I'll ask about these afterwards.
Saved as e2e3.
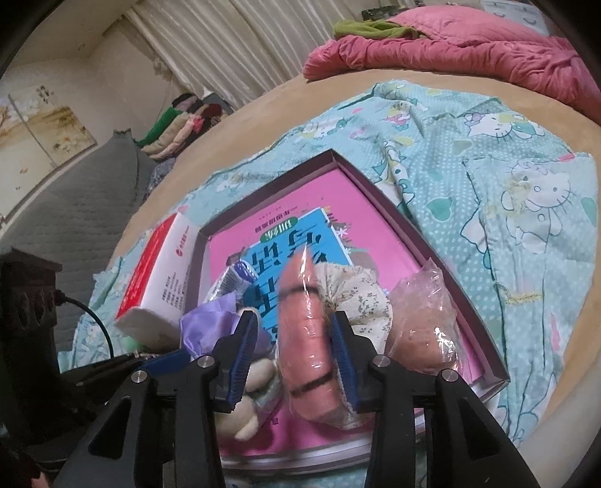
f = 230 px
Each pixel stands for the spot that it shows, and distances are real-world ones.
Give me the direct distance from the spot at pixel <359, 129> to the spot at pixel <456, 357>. 36.9 centimeters.
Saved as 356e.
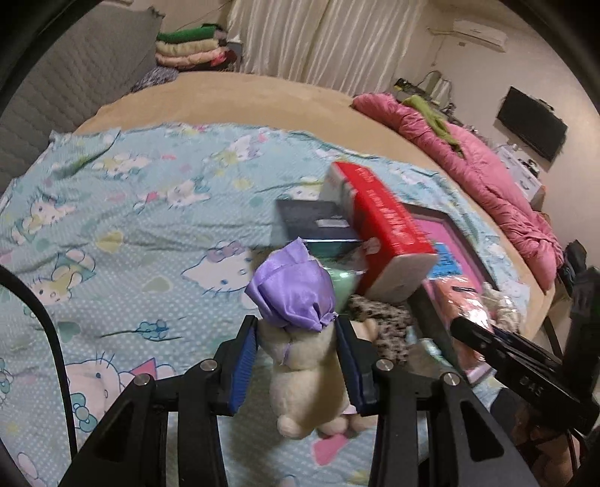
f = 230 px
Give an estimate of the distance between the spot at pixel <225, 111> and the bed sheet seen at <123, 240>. 51.8 centimeters.
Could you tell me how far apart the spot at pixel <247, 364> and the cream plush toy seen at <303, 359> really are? 2.6 centimeters.
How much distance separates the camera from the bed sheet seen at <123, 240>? 21.1 centimeters.
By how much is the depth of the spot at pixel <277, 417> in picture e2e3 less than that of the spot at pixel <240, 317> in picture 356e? 6.3 centimeters.
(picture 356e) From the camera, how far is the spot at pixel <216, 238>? 25.8 centimeters.
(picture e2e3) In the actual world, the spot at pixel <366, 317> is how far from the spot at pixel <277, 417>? 10.2 centimeters.
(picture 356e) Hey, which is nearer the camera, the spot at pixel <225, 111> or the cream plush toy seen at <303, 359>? The cream plush toy seen at <303, 359>.
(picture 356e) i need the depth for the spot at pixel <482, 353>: 12.5 centimeters.
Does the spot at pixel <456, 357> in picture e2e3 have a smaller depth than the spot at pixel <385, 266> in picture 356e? Yes.
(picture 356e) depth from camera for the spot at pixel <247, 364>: 9.1 centimeters.
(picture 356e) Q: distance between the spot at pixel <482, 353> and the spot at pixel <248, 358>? 17.0 centimeters.
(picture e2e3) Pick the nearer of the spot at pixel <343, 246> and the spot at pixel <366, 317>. The spot at pixel <366, 317>.
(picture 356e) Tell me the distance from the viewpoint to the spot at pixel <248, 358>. 9.3 centimeters.
